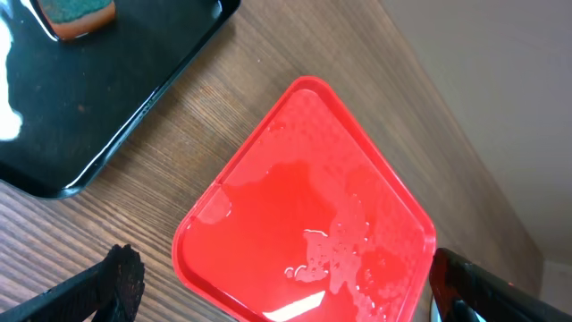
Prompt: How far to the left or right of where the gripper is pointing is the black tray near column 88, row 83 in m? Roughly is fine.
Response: Roughly 0.17 m left for the black tray near column 88, row 83.

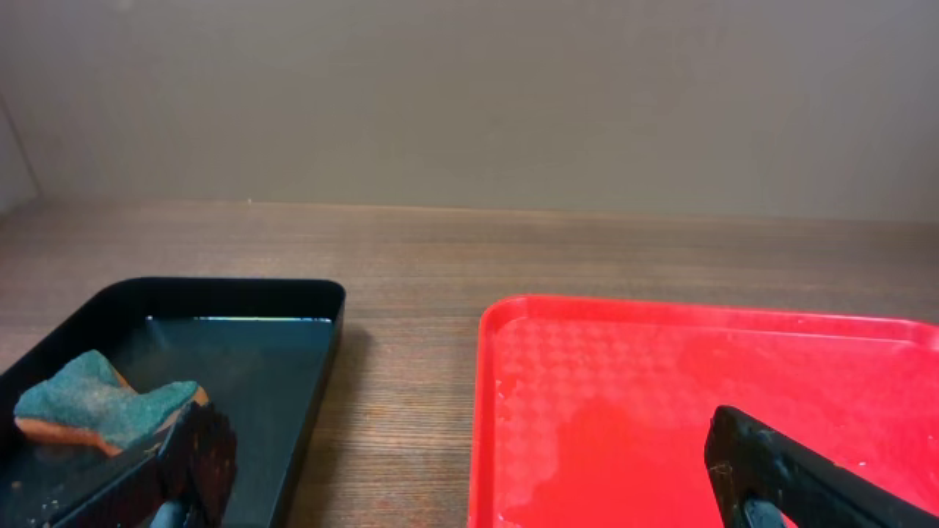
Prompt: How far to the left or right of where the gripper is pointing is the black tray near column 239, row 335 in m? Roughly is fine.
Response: Roughly 0.18 m left for the black tray near column 239, row 335.

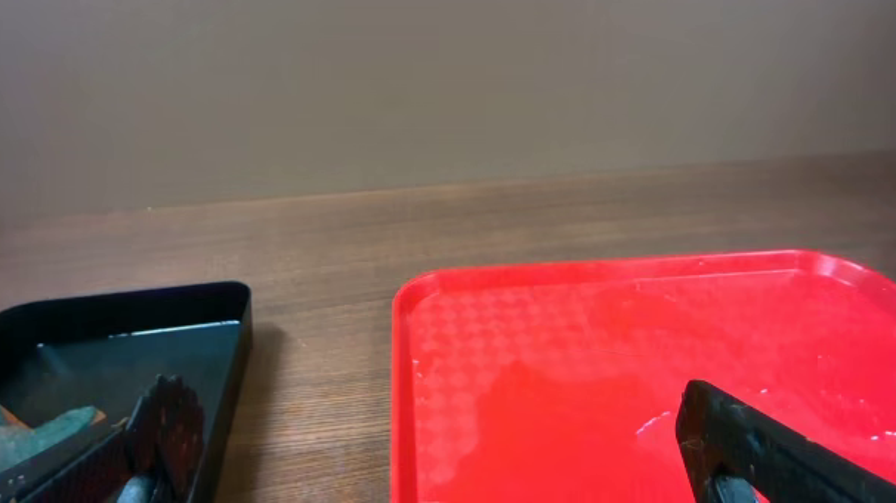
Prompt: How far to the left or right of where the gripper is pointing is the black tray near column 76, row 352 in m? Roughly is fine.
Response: Roughly 0.27 m left for the black tray near column 76, row 352.

